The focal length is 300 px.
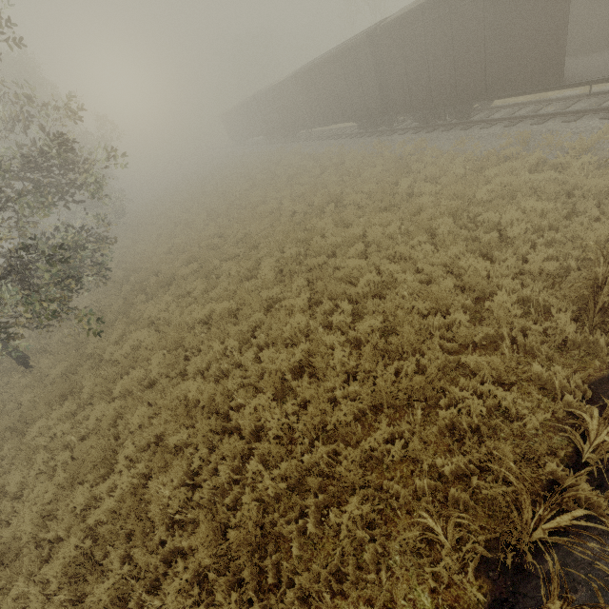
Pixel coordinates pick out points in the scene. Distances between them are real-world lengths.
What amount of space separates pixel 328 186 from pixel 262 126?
74.3 ft

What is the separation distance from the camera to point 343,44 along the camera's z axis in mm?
16781

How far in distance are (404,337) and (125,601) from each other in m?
6.21

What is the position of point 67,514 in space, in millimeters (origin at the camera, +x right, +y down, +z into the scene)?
(-4699, 4153, 6027)

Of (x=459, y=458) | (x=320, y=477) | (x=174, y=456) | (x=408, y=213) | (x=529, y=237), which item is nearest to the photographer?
(x=459, y=458)

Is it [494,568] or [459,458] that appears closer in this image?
[494,568]

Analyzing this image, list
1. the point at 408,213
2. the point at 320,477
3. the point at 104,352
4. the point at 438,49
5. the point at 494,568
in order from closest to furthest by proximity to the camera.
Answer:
the point at 494,568 → the point at 320,477 → the point at 408,213 → the point at 104,352 → the point at 438,49

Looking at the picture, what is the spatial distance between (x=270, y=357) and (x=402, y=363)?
3168 millimetres

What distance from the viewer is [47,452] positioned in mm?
7457

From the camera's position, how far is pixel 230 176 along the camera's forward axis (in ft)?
95.5

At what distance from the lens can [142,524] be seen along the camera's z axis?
16.3 feet

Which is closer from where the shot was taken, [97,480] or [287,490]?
[287,490]

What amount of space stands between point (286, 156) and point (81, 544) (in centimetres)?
2638

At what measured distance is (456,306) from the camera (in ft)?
20.9

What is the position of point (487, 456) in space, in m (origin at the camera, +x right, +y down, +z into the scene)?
(2.62, 2.17, 4.35)

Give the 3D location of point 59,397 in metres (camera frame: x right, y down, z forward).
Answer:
(-7.44, 2.82, 9.25)

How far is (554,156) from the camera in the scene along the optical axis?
945cm

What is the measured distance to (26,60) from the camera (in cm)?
2434

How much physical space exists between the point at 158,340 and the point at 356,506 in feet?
24.8

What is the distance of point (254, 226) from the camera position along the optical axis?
14719 millimetres

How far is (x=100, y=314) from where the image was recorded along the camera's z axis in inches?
530

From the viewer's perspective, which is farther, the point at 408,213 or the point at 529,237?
the point at 408,213

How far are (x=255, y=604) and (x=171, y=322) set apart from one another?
8.65m
